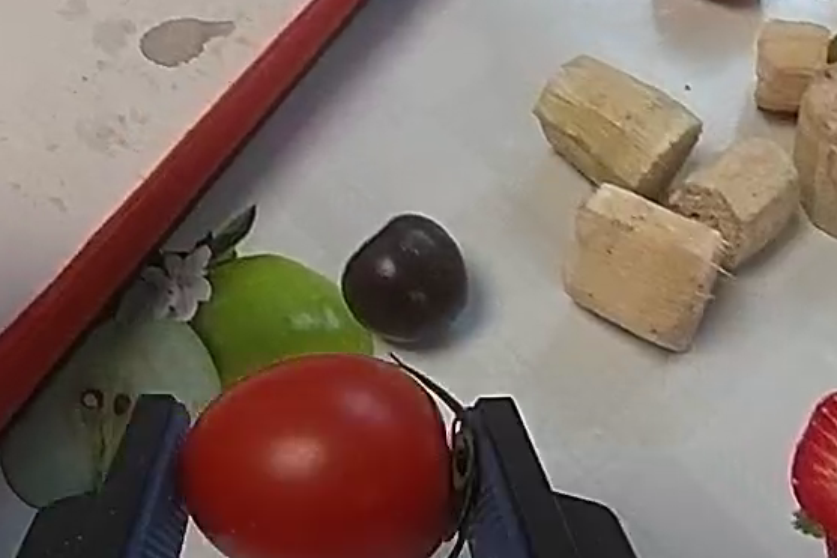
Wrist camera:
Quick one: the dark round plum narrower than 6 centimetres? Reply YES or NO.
YES
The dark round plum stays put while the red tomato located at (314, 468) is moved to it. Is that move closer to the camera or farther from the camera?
farther
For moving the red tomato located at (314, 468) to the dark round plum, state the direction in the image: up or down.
up
